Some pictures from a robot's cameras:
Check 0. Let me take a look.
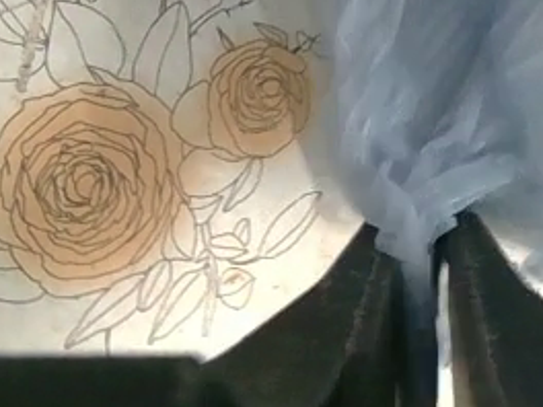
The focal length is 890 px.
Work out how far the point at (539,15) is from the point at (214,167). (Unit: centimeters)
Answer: 8.0 cm
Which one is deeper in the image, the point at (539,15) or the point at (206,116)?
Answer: the point at (206,116)
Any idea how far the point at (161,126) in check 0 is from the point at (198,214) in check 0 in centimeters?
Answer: 2.1 cm
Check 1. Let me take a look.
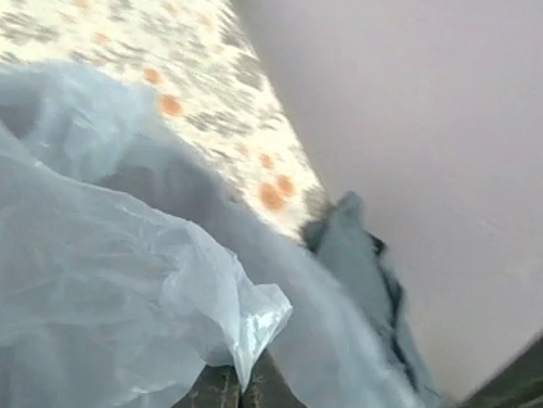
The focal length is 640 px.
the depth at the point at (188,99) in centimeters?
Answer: 75.5 cm
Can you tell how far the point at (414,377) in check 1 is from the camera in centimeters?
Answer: 72.1 cm
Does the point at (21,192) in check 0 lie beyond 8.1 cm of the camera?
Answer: yes
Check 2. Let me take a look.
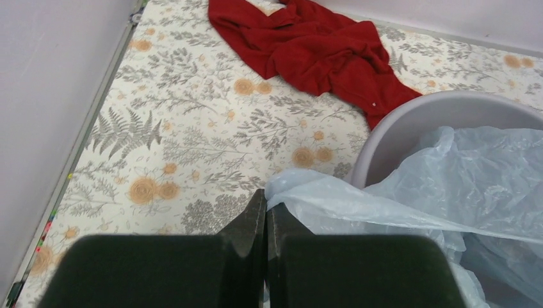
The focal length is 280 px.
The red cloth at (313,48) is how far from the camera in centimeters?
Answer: 52.3 cm
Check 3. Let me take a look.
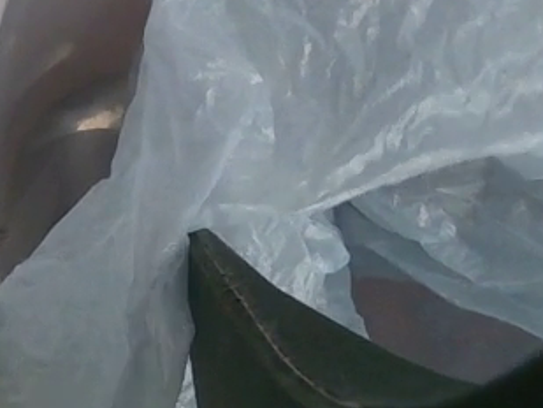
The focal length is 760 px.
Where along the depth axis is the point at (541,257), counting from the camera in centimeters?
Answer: 23.0 cm
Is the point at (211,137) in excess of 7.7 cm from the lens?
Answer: yes
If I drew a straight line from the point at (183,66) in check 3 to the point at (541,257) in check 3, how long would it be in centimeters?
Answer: 12.3 cm
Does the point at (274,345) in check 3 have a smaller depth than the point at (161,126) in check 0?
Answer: yes
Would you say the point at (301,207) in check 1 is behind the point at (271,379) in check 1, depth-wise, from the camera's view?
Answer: yes
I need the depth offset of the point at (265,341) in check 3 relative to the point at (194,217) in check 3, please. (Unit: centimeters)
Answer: -5.7 cm
